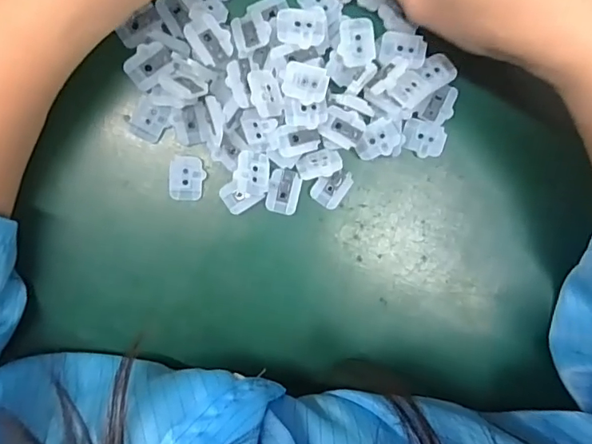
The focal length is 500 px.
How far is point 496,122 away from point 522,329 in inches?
4.44

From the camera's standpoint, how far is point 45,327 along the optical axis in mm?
247

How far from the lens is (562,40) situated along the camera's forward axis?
0.17 m

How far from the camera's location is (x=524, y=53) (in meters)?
0.18

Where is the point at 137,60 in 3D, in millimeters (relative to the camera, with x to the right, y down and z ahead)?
(-72, -74, 227)

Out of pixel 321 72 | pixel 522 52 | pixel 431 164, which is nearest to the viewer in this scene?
pixel 522 52

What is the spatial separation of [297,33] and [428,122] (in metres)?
0.08

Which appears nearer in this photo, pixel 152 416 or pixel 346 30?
pixel 152 416

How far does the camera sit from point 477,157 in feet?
0.84

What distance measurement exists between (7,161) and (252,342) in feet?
0.46

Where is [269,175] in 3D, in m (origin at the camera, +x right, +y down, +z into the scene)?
(-0.013, -0.023, 0.243)

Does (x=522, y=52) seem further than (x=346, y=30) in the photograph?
No

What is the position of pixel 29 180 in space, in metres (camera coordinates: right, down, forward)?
(-0.125, -0.020, 0.233)

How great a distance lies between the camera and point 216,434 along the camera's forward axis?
179 mm

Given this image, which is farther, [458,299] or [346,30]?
[458,299]

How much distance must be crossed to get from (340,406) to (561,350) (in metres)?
0.12

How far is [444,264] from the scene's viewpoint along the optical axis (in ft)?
0.85

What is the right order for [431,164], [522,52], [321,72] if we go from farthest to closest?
1. [431,164]
2. [321,72]
3. [522,52]

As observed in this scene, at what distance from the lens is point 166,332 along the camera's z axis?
0.25m

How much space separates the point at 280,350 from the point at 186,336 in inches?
1.90

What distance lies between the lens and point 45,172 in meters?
0.23

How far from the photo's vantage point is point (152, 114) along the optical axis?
0.24m

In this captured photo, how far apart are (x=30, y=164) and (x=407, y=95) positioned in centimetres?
17.8
